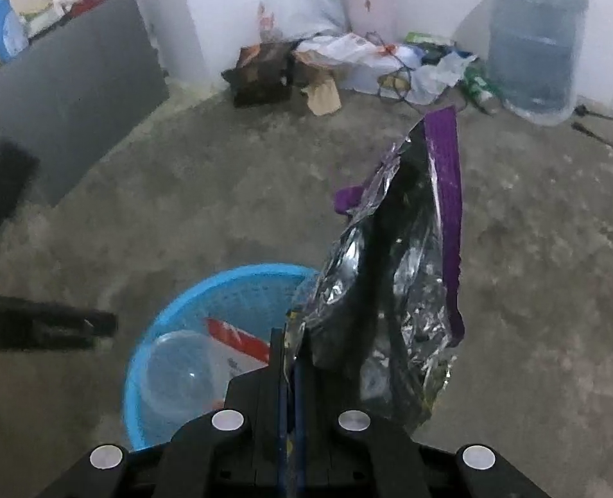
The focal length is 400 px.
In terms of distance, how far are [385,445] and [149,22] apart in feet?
4.292

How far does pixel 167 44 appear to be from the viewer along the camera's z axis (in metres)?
1.057

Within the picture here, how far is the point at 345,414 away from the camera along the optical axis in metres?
0.077

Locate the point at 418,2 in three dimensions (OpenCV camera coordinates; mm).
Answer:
(333, -714, 974)

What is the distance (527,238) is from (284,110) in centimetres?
65.6

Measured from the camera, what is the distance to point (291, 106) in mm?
985

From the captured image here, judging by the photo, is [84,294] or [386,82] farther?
[386,82]

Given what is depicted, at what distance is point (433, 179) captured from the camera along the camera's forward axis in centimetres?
10.1

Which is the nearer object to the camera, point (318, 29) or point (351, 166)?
point (351, 166)

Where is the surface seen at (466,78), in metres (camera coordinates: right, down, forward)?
(0.398, -0.418, 0.868)

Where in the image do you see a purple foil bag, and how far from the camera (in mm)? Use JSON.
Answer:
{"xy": [386, 287], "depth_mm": 102}

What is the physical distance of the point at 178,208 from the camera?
30.81 inches

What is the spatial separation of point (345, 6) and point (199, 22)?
432 mm

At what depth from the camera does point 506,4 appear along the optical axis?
703 mm

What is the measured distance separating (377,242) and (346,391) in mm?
38

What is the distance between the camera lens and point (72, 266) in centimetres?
72.0

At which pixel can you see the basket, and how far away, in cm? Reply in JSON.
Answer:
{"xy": [181, 311], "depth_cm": 35.8}

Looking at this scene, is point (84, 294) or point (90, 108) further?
point (90, 108)

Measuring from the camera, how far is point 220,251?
69.0cm
